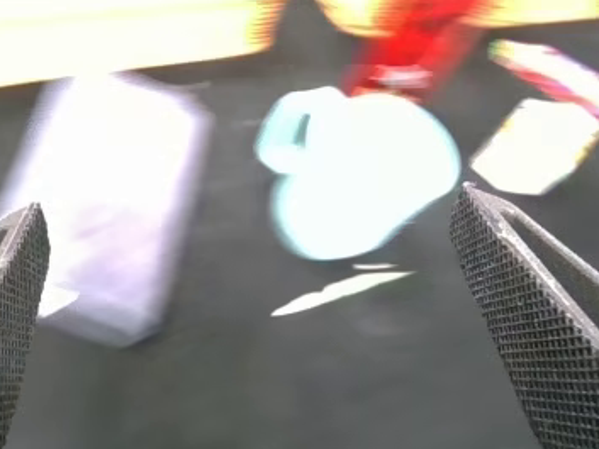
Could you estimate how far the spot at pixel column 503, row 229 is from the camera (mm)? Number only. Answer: 112
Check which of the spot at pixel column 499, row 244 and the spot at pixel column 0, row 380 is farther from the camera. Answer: spot at pixel column 499, row 244
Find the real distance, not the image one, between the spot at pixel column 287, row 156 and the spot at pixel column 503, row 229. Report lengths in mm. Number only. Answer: 288
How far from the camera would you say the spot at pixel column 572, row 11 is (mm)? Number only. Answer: 714
